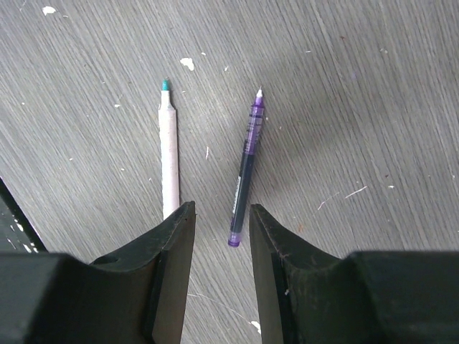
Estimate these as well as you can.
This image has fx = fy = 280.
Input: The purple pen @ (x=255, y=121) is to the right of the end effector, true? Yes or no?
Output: Yes.
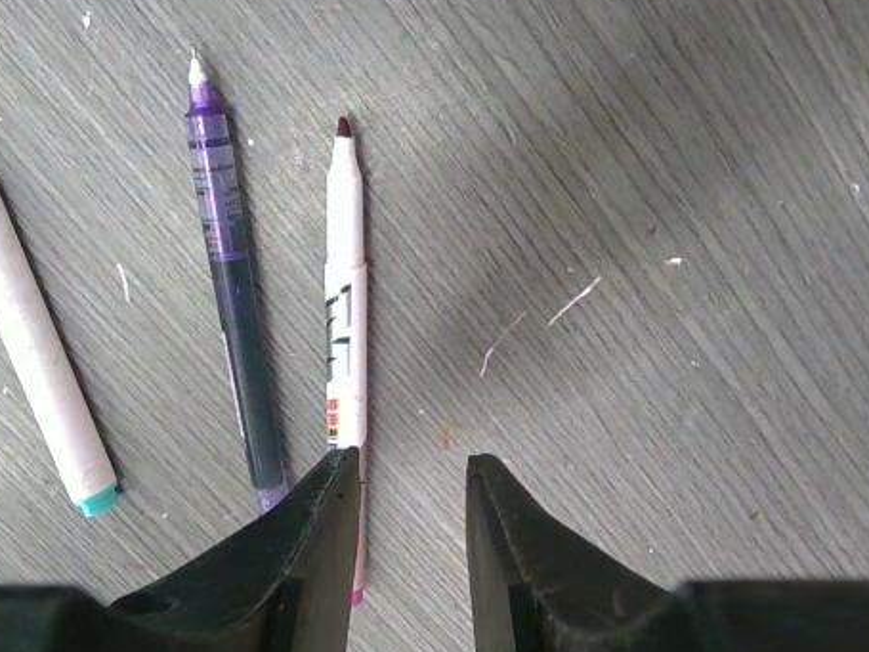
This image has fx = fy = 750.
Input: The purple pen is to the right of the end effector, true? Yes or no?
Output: No.
